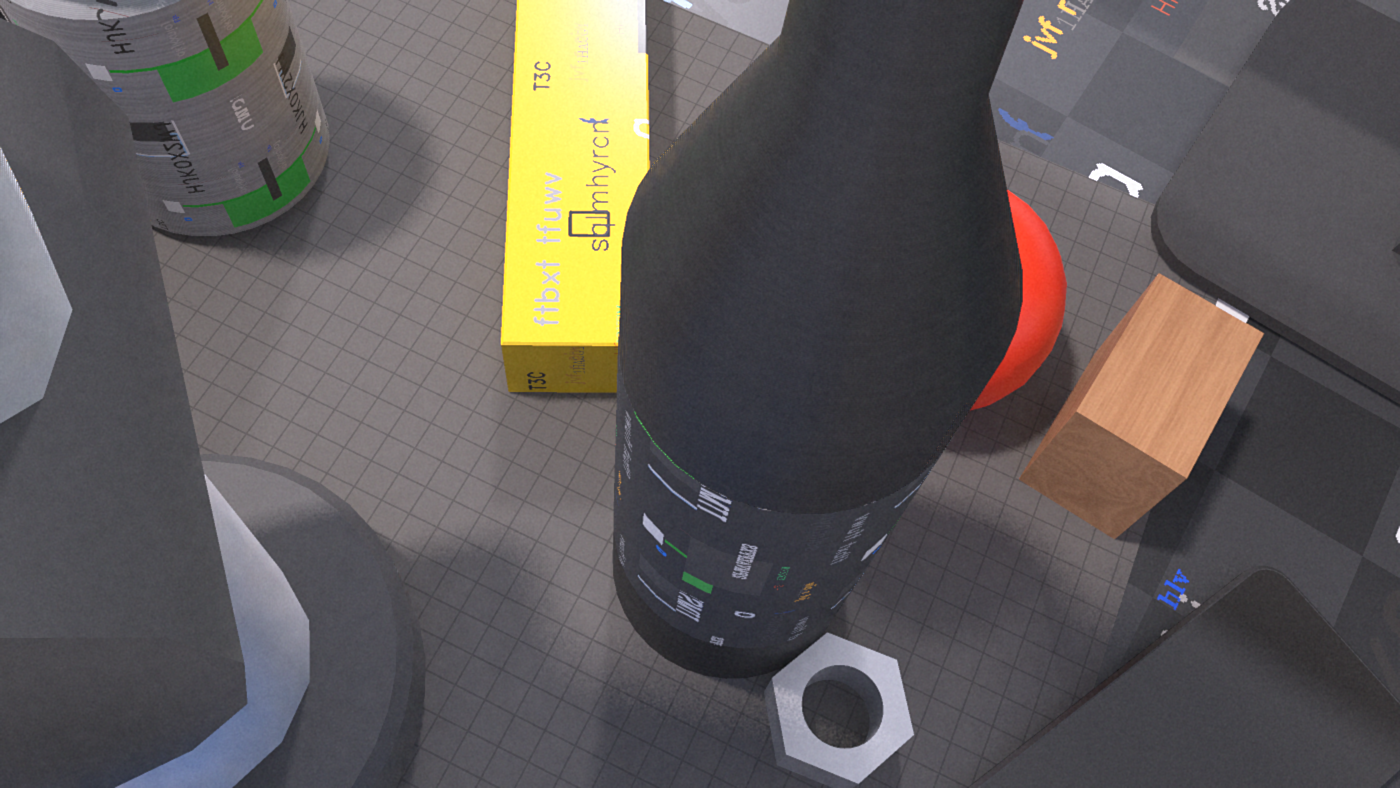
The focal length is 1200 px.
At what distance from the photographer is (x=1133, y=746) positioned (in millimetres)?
368

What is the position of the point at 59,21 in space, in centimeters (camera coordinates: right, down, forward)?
(-17.5, -10.2, 32.9)

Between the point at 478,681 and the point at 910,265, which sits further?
the point at 478,681

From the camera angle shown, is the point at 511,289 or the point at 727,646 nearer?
the point at 727,646

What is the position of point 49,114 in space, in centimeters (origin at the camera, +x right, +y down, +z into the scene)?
(-10.5, -4.5, 19.4)

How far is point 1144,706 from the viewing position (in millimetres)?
373

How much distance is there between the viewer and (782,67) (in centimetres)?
17.3

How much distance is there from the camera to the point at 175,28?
339 millimetres

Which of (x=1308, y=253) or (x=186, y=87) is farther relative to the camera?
(x=1308, y=253)

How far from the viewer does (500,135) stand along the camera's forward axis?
459mm

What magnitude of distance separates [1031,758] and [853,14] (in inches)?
10.89

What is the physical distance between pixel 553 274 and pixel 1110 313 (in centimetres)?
20.7

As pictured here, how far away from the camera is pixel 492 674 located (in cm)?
37.1

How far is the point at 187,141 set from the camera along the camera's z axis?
0.378 m

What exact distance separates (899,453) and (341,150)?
1.001 ft

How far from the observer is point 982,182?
0.185 meters

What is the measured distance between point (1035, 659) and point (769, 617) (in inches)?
4.71

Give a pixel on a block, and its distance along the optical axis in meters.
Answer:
[1142,408], 0.365 meters
